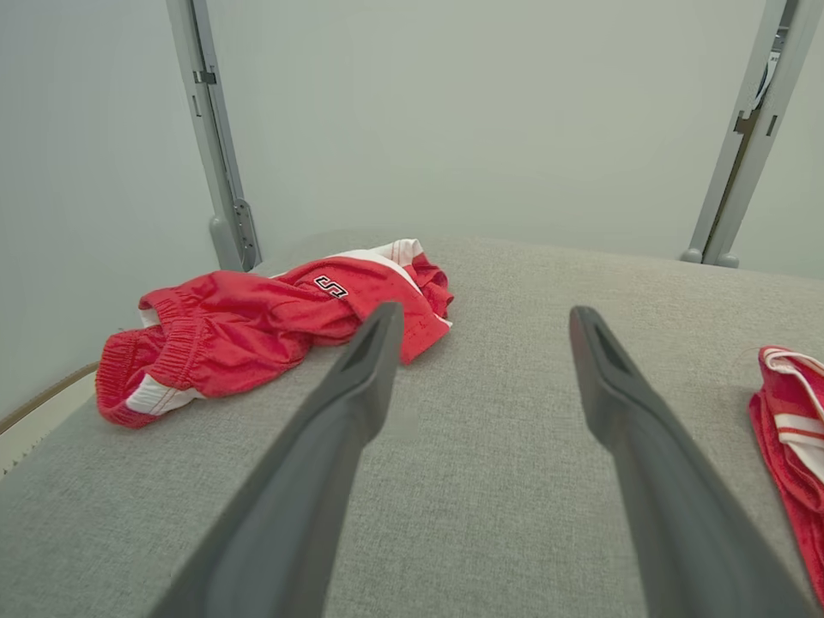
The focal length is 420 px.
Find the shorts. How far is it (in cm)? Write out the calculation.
Pixel: (267, 322)
Edges: (99, 368), (447, 285)
Size in pixels = sqrt((447 - 99)^2 + (368 - 285)^2) = 358 px
Physical size ≈ 24.2 cm
Depth = focal length * physical size / size in pixels = 420 * 24.2 / 358 = 28.4 cm
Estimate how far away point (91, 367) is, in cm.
58.0
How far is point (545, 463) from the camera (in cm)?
23.6
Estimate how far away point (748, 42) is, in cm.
66.1
